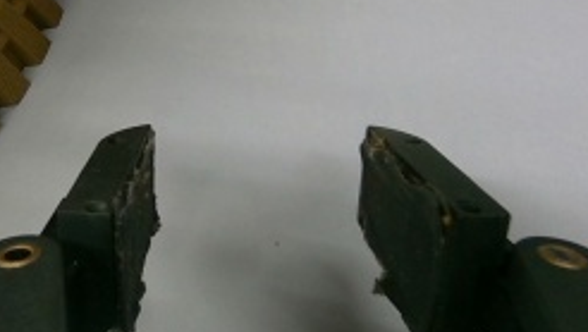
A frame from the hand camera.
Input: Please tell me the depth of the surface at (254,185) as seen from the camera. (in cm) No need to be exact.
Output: The depth is 14 cm.
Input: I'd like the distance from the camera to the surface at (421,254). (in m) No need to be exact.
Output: It's about 0.08 m away.
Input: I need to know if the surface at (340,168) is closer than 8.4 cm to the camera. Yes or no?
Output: no
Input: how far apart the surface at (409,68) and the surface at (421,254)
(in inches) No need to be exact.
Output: They're about 3 in apart.
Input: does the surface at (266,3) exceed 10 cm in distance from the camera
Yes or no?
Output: yes
